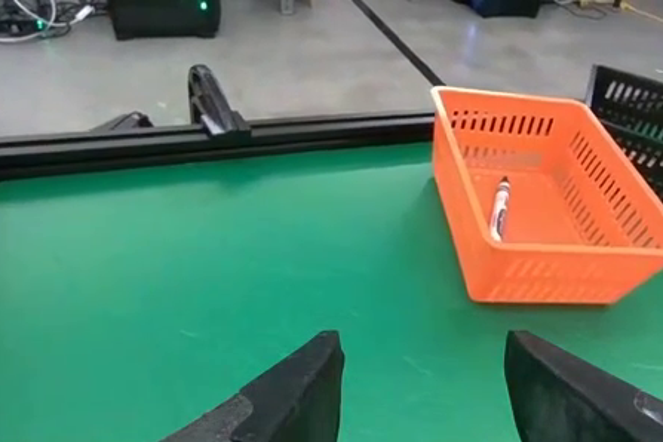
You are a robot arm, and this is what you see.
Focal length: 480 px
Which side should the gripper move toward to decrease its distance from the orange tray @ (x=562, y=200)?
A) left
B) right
B

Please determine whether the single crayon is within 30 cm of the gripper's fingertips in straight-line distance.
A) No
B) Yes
B

